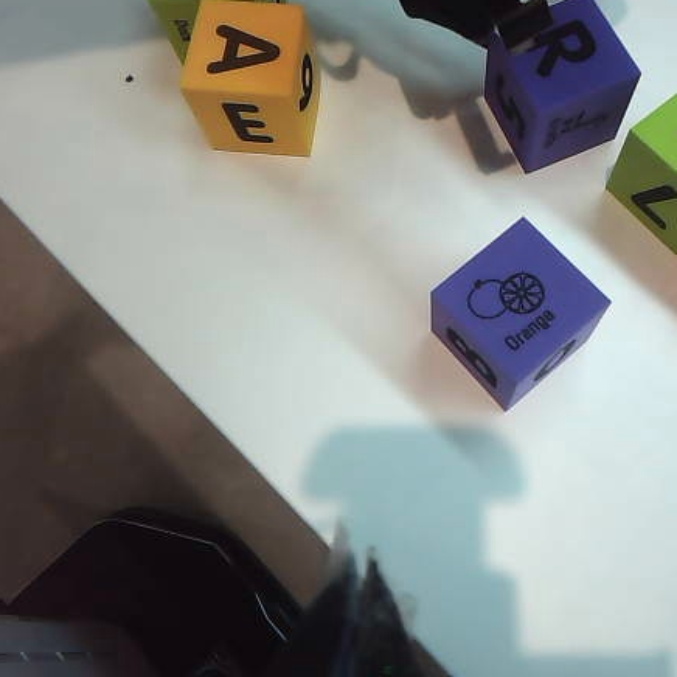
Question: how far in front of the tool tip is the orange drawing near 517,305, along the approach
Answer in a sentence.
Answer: The gripper's remaining advance to be level with the orange drawing near 517,305 is 178 millimeters.

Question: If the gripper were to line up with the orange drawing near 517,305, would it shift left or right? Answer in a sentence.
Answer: Relative to my fingers, the orange drawing near 517,305 is on my right.

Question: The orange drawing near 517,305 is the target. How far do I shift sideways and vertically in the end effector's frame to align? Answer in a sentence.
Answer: To line the gripper up with the orange drawing near 517,305 in its own frame, it should move 42 millimeters to the right and 66 millimeters down.

